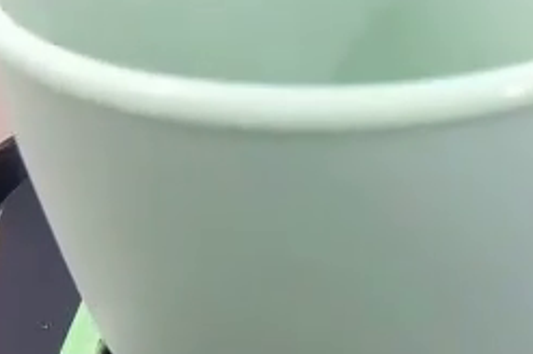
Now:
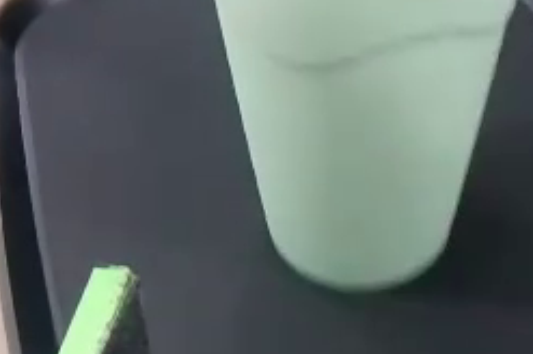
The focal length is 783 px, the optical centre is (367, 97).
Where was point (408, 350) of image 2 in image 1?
out of view
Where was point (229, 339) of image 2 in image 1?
out of view
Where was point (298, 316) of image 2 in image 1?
out of view
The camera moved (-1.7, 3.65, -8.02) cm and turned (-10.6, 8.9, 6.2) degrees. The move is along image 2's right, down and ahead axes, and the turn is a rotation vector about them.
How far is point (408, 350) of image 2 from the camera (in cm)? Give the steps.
In image 1: out of view, so can't triangulate
Depth by eye ≈ 24.4 cm
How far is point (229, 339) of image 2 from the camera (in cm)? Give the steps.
In image 1: out of view, so can't triangulate
Depth by eye ≈ 24.6 cm
